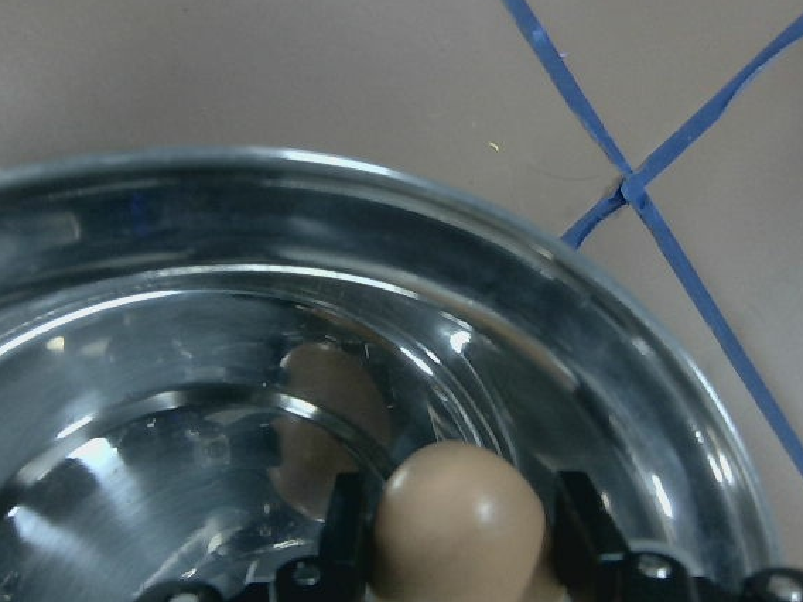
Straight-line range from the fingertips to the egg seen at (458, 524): 2.5 centimeters.
